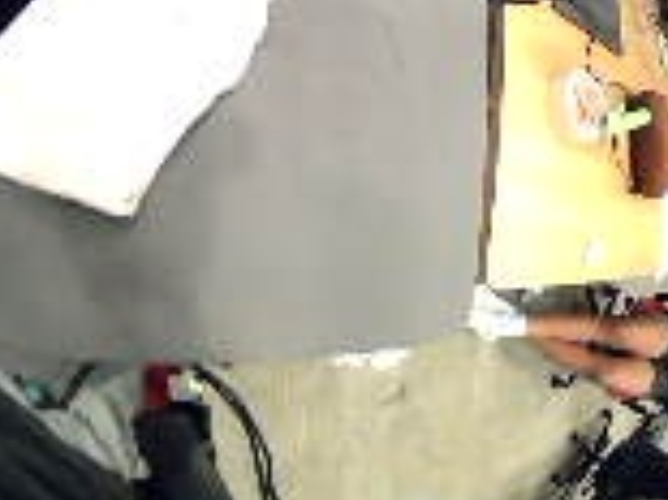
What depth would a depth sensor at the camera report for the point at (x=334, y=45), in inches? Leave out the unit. 10.5
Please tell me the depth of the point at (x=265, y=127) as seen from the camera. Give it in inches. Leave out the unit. 10.2
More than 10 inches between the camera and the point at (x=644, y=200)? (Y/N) Y.
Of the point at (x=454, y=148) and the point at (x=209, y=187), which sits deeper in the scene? point at (x=454, y=148)
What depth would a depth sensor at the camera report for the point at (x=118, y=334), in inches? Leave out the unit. 9.8
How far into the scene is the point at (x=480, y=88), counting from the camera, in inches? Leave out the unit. 12.5
